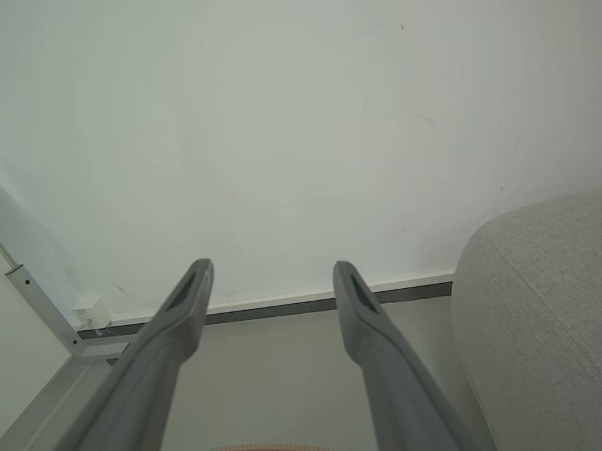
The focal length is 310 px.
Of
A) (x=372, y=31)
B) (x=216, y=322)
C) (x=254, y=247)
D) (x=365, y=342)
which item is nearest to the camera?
(x=365, y=342)

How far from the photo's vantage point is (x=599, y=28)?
1.682 feet

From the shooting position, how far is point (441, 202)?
0.671 meters

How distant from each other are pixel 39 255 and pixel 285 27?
3.084 feet

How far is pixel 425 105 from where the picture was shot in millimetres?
592

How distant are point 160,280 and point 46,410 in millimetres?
452

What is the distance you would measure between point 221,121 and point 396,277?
54.3cm

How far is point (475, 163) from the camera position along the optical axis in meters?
0.629

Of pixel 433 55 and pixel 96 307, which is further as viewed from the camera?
pixel 96 307

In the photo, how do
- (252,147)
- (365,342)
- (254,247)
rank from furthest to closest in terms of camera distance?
(254,247), (252,147), (365,342)

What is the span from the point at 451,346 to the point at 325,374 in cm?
27.2

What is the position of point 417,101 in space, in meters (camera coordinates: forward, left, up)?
(0.591, -0.212, 0.226)

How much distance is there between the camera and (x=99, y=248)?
820mm

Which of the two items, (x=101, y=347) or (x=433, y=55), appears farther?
(x=101, y=347)

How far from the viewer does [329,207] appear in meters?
0.700

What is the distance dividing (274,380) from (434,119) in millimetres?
636

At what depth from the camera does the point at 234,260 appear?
79.2 cm

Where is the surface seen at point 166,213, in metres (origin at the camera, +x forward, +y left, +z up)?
(0.748, 0.340, 0.031)

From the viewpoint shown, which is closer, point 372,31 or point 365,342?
point 365,342

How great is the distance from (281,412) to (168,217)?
0.528m

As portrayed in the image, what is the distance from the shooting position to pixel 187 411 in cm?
64.9

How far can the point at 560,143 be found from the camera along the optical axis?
23.46 inches

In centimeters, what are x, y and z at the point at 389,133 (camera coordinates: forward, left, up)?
(61.9, -16.9, 17.7)
